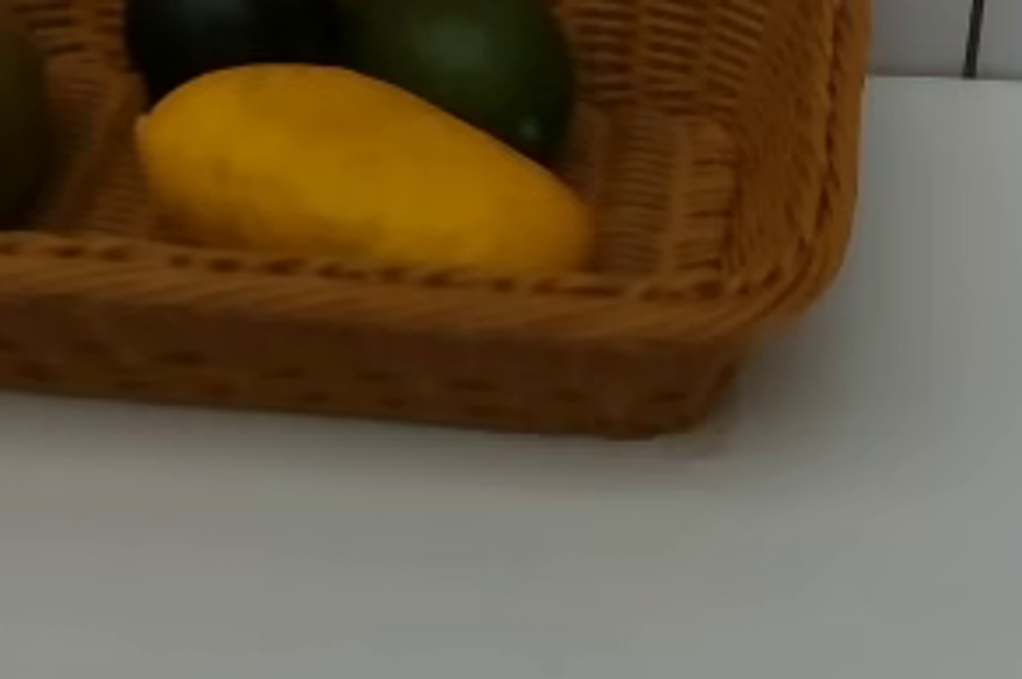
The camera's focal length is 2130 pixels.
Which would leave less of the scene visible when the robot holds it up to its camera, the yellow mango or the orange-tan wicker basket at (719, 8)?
the orange-tan wicker basket
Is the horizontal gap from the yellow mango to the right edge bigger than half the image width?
yes
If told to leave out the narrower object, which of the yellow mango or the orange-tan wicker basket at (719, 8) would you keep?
the orange-tan wicker basket
